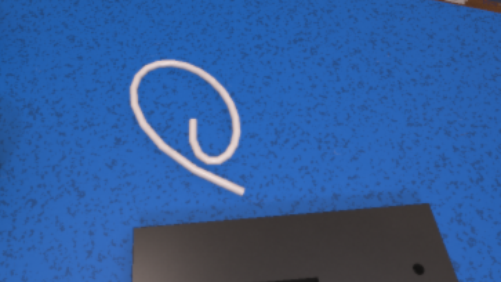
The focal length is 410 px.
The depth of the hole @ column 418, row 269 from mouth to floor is 11 mm.
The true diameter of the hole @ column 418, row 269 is 7 mm.
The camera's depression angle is 59°.
